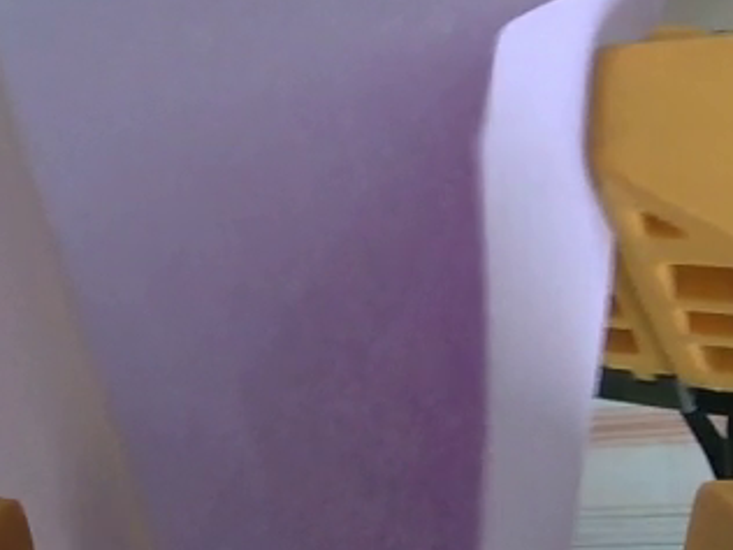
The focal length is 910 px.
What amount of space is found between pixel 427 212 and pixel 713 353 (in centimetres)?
5.9

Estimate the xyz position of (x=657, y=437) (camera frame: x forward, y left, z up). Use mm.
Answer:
(759, -238, -132)

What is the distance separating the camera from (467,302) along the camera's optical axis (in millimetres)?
98

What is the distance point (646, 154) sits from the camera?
0.102m

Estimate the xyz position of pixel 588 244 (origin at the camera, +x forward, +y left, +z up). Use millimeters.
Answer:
(107, -26, 4)

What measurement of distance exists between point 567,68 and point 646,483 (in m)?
0.729

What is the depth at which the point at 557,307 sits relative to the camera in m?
0.105

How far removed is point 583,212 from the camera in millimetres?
106

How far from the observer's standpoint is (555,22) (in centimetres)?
10.1

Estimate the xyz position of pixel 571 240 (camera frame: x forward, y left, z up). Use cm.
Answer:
(10.5, -2.4, 0.4)

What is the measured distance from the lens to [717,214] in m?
0.102

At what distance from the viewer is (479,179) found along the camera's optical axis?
0.315ft

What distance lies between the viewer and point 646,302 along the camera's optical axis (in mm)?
123

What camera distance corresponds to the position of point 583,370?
0.110 m
